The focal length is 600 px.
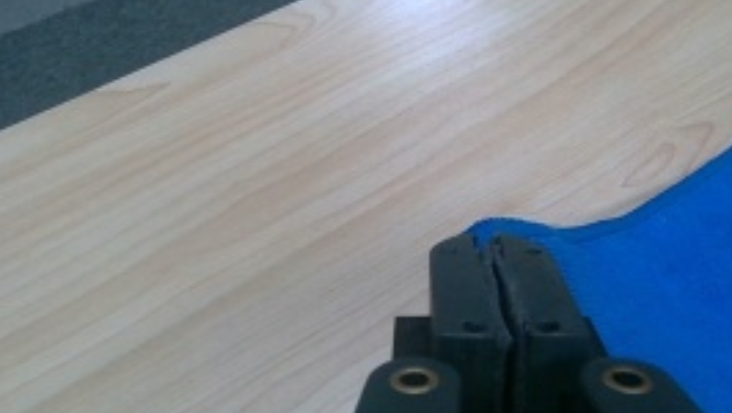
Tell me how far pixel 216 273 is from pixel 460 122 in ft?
0.424

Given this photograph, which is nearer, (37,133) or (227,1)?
(37,133)

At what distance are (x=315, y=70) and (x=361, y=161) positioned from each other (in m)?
0.062

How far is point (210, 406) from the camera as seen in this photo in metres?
0.215

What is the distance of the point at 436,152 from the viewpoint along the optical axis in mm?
272

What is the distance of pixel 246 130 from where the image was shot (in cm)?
28.6

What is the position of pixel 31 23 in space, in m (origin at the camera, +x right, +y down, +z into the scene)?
(-0.637, -0.348, 1.238)

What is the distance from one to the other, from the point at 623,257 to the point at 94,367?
20.8 cm

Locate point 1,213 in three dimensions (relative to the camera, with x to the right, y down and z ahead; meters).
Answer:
(-0.153, 0.004, 0.268)

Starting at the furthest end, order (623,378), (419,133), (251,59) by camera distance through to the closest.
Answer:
(251,59) → (419,133) → (623,378)

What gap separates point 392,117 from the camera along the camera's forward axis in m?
0.285

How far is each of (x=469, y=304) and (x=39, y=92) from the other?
3.995 ft

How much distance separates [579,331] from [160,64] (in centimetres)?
28.1

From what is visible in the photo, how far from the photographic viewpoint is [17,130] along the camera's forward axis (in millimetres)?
292

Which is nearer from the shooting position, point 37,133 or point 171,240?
point 171,240

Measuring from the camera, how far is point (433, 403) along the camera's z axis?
6.8cm

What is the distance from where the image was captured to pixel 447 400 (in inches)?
2.68

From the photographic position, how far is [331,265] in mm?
243

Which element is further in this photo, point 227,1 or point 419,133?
point 227,1

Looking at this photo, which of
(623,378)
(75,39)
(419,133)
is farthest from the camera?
(75,39)

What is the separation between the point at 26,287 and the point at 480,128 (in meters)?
0.202

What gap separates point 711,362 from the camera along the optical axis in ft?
0.680

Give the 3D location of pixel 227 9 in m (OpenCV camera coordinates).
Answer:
(-0.267, -0.382, 1.230)
